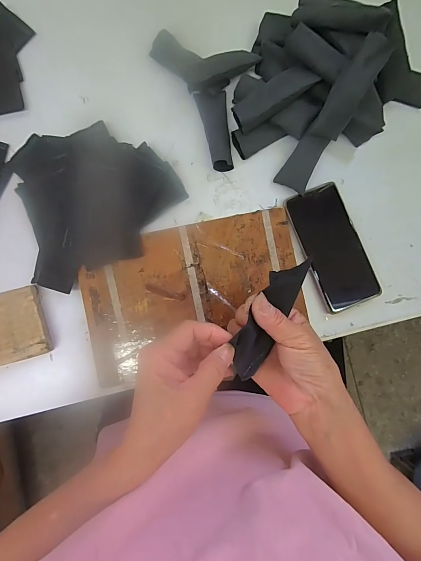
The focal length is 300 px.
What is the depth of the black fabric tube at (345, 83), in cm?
33.9
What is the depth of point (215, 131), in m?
0.380
